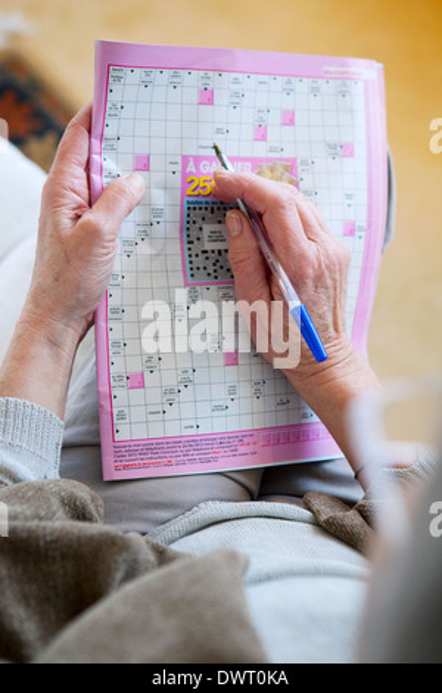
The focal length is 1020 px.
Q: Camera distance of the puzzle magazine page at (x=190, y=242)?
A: about 628 mm
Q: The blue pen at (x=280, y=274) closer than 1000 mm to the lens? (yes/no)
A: yes
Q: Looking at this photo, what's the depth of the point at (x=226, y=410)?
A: about 633 mm
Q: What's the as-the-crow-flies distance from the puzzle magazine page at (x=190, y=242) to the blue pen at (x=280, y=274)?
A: about 62 mm
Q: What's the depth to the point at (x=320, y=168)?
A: about 645 mm
